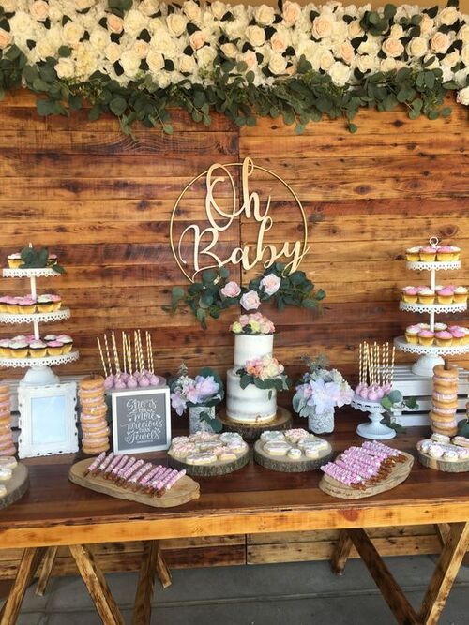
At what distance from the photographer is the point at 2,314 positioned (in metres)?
2.33

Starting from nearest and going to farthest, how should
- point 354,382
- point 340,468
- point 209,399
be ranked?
point 340,468 < point 209,399 < point 354,382

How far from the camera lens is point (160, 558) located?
8.97 feet

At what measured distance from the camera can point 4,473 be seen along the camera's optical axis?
78.3 inches

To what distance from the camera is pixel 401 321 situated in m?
2.96

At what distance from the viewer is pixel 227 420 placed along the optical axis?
2.50 metres

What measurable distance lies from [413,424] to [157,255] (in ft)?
5.01

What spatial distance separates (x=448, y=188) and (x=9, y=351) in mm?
2342

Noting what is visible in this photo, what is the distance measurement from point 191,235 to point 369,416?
1.26m

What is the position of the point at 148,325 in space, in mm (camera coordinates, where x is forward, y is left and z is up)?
(2826, 449, -69)

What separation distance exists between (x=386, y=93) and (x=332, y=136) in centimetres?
33

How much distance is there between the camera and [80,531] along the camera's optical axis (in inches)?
71.4

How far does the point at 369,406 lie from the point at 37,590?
6.09ft

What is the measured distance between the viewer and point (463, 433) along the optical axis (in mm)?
2334

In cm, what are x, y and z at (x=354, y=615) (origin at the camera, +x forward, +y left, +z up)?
(254, -56, -142)

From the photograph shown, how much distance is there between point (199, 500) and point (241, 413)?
2.01ft

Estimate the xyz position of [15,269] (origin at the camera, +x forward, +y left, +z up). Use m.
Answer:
(2.32, 0.94, 0.19)

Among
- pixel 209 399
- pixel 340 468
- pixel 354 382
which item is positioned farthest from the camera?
pixel 354 382

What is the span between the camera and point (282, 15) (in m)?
2.58

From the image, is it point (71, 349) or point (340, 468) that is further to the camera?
point (71, 349)

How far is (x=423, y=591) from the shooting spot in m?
2.71

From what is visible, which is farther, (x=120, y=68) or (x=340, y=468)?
(x=120, y=68)
